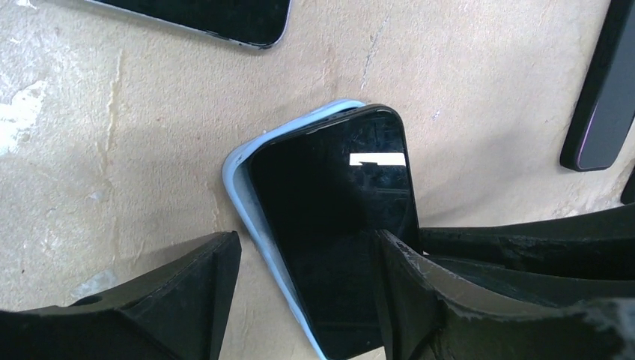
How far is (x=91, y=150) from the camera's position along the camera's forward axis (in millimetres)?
116

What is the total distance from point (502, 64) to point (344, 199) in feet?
0.460

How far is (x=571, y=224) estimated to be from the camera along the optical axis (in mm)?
135

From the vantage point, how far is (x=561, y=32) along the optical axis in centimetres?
21.7

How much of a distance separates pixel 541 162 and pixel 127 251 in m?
0.288

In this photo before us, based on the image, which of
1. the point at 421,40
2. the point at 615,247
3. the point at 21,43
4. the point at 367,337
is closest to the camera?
the point at 21,43

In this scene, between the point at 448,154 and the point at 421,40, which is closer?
the point at 421,40

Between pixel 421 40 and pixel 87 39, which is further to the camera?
pixel 421 40

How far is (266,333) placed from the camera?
0.590 feet

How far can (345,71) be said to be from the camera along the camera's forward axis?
15.2 cm

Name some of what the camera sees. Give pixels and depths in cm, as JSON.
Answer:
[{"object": "phone", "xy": [333, 225], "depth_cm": 15.3}]

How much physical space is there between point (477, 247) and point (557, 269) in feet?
0.106

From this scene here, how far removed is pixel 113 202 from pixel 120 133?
0.027m

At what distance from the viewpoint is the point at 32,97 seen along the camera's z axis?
4.08 inches

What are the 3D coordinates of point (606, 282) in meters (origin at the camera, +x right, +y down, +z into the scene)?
(0.100, 0.035, 0.112)

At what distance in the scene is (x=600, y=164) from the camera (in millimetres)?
277

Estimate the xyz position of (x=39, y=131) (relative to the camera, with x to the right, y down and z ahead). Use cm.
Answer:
(-9.5, -1.7, 10.7)

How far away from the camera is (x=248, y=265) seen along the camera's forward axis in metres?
0.161
